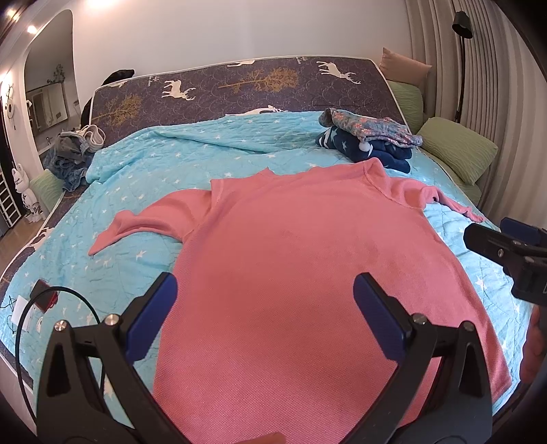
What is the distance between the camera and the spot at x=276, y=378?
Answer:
136 millimetres.
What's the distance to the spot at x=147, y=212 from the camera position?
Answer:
360 millimetres.
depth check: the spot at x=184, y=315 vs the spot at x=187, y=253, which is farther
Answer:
The spot at x=187, y=253.
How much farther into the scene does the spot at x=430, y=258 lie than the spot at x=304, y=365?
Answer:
74 millimetres.
